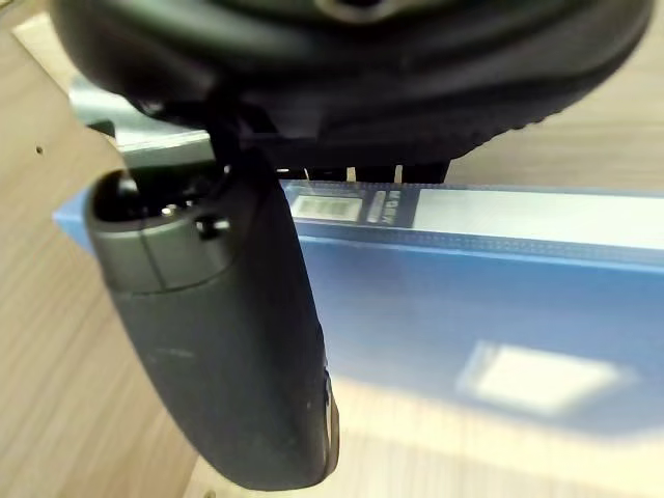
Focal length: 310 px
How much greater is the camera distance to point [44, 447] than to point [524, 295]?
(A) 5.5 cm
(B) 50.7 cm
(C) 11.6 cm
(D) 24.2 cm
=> (C) 11.6 cm
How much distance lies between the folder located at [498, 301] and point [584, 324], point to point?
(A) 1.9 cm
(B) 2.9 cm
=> (B) 2.9 cm
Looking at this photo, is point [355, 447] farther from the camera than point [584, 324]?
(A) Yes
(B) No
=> (A) Yes
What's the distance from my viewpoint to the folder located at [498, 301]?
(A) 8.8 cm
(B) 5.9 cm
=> (A) 8.8 cm
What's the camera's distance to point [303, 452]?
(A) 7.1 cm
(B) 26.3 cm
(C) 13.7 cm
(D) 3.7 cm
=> (A) 7.1 cm
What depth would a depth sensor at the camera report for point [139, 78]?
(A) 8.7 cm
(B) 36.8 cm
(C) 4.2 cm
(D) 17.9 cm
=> (C) 4.2 cm
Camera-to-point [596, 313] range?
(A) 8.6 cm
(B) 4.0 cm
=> (A) 8.6 cm
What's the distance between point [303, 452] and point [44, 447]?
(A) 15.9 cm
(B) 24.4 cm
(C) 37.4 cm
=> (B) 24.4 cm
